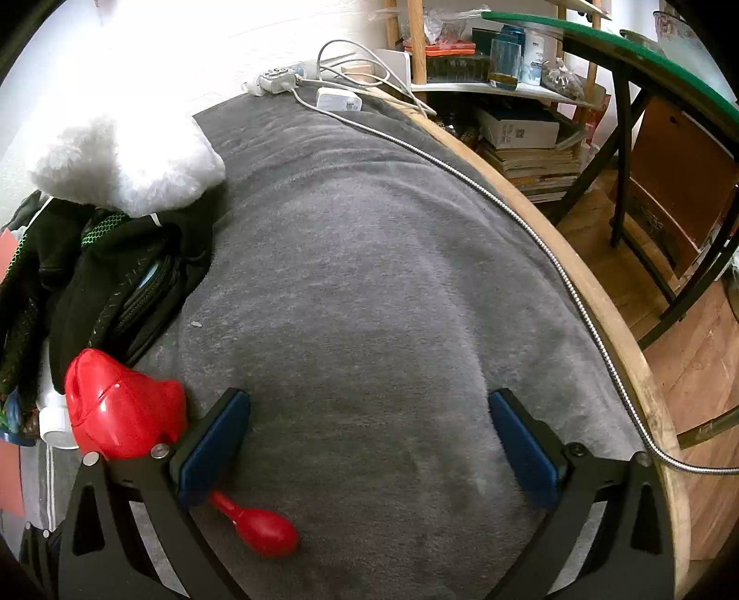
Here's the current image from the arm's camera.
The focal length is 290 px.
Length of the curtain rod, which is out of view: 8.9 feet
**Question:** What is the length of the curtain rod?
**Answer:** The curtain rod is 8.9 feet long.

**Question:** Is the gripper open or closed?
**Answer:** The gripper is open.

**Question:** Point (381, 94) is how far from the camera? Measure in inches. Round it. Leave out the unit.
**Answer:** 14

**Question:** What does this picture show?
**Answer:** A gripper is held over a dark grey cloth-covered surface with a fluffy white item, black fabric items and shiny red objects on the left, a cable along the wooden edge on the right, and shelves and a green-edged table in the background.

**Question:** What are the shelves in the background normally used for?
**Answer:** Storing things

